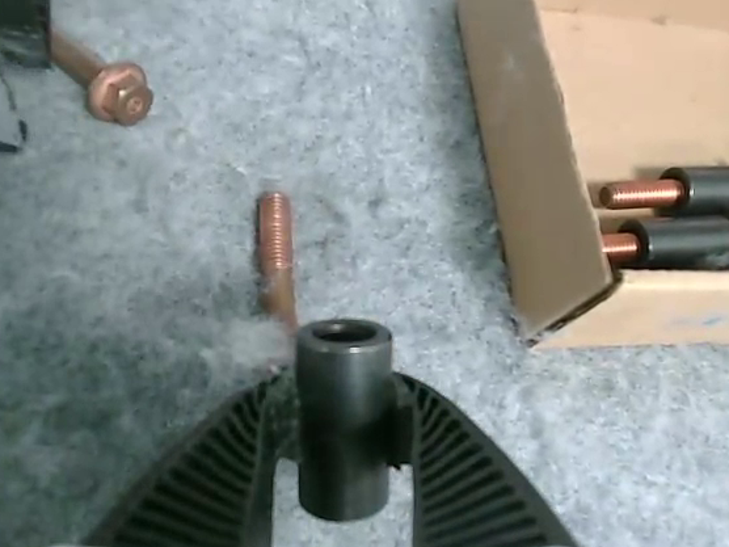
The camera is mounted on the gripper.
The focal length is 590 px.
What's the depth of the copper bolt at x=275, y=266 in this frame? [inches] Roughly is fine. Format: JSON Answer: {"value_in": 7}
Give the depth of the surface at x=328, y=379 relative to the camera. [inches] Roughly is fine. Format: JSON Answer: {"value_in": 4}
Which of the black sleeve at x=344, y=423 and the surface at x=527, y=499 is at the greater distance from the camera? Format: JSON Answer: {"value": "black sleeve at x=344, y=423"}
